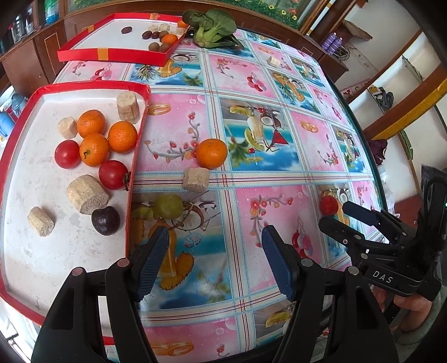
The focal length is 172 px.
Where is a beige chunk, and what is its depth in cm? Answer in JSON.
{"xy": [196, 178], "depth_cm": 17.1}
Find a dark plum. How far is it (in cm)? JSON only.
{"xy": [105, 220], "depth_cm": 12.9}
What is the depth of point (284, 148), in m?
0.252
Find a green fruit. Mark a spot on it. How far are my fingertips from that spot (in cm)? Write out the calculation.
Where the fingertips would meet: at (214, 228), depth ≈ 13.1 cm
Green fruit: at (169, 206), depth ≈ 15.6 cm
Forward = object depth − fingertip depth = 15.6 − 13.1 = 2.5 cm
Right of the fingertips ≈ -4.3 cm
Down from the fingertips ≈ -1.3 cm
Distance = √(forward² + right² + down²) = √(2.5² + (-4.3)² + (-1.3)²) = 5.1 cm
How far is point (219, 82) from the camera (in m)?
0.266
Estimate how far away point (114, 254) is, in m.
0.138
